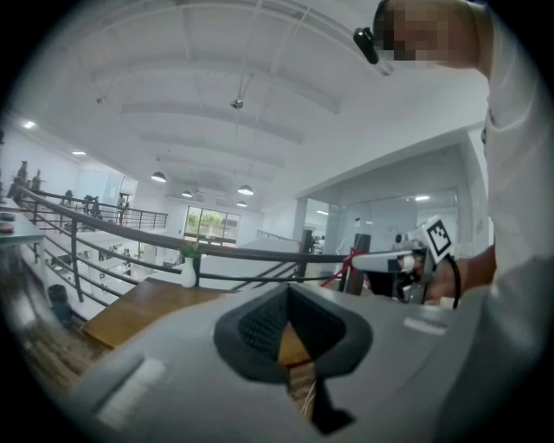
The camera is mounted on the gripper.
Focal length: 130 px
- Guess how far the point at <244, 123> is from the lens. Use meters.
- 3.07 metres
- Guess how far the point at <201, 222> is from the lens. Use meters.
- 5.90 metres
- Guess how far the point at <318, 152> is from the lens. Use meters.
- 2.82 metres
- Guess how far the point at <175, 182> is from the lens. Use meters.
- 5.46 metres
